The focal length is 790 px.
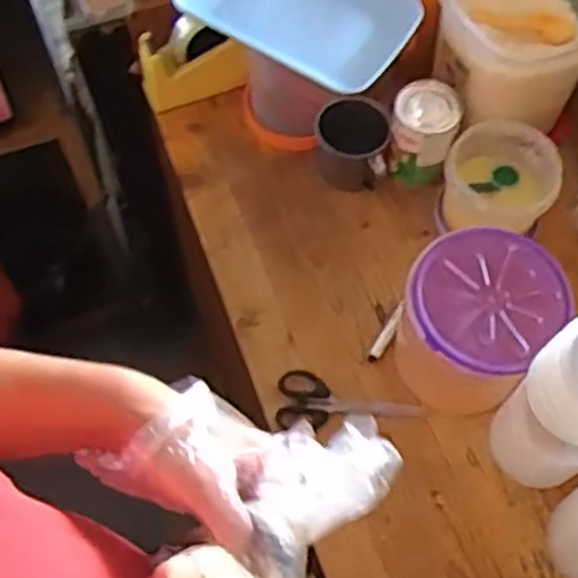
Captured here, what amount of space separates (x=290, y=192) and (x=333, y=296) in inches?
5.90

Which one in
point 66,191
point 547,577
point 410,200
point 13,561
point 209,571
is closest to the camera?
point 13,561

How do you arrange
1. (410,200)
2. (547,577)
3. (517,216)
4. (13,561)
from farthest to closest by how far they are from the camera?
1. (410,200)
2. (517,216)
3. (547,577)
4. (13,561)

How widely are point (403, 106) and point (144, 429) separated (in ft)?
1.856

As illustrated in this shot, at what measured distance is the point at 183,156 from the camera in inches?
38.59

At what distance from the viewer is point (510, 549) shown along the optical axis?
740 millimetres

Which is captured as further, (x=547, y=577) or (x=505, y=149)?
(x=505, y=149)

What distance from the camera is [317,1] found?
83.7 cm

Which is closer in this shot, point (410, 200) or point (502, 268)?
point (502, 268)

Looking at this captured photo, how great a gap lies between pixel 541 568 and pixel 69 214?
3.882 ft

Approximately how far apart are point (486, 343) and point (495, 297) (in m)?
0.044

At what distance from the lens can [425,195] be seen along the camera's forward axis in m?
0.926

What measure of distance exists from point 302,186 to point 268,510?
56.6 centimetres

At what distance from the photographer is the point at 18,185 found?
1.651m

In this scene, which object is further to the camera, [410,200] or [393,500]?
[410,200]

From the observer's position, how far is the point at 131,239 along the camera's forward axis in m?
1.491

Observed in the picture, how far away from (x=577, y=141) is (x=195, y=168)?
463mm

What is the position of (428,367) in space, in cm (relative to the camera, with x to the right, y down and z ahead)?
(14.7, 8.2, 82.8)

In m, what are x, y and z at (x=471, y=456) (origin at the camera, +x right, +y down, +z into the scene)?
(0.182, 0.167, 0.786)

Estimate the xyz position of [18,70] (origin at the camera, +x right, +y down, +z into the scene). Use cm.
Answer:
(-39.7, -32.2, 116.4)

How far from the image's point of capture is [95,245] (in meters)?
1.512

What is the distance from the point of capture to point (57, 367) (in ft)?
1.562

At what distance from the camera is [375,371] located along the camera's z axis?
2.718 ft
